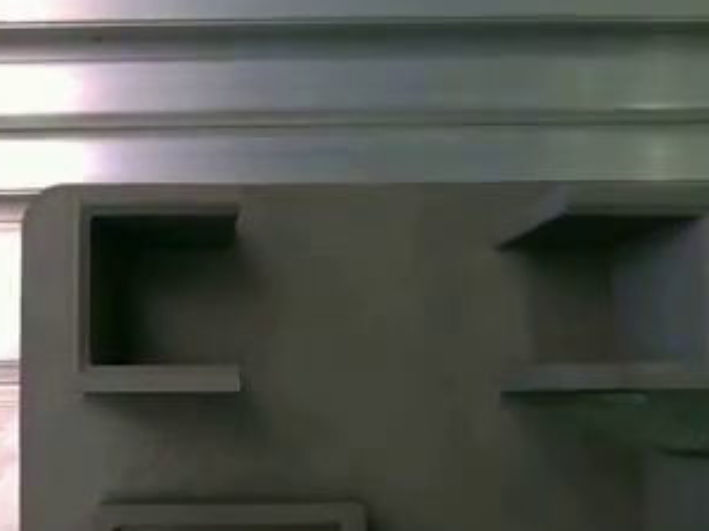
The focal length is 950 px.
**Question:** Say the depth of the surface at (515, 406). [centimetres] Reply in plain English.
**Answer:** I'd say 21.9 cm.

**Question:** Okay, the surface at (596, 91) versus the surface at (155, 470): which one's closer to the camera? Reply in plain English.
**Answer:** The surface at (155, 470) is closer to the camera.

**Question:** Could you estimate how far the grey fixture plate at (435, 432) is from the camera, in centimetres? Reply in plain English.
**Answer:** Estimated at 21.5 cm.

